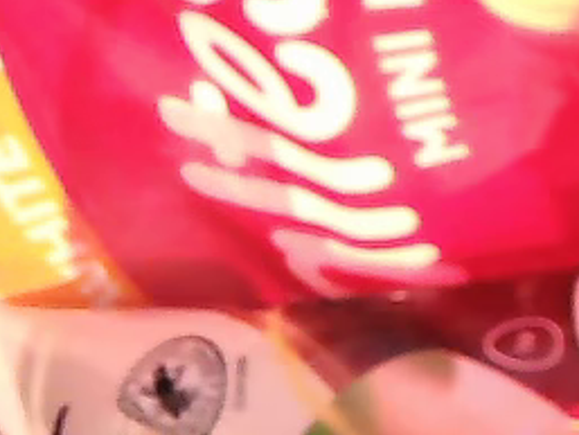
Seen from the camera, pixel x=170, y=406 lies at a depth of 0.111 meters.
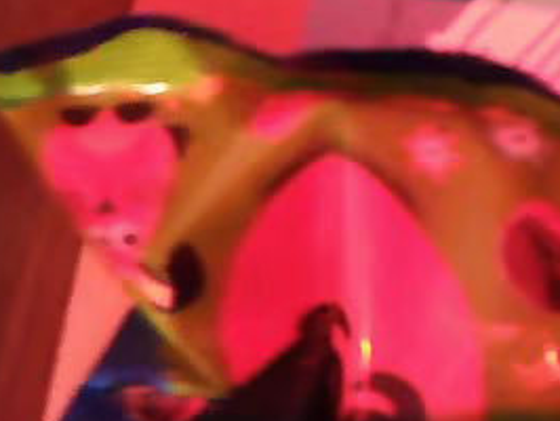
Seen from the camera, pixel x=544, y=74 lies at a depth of 0.138 meters.
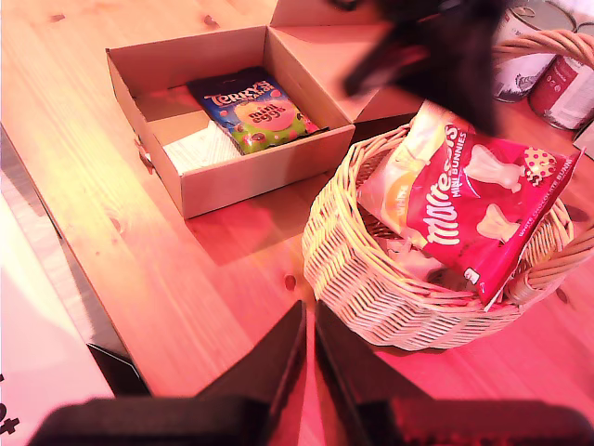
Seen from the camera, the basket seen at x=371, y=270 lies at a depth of 0.289 meters.
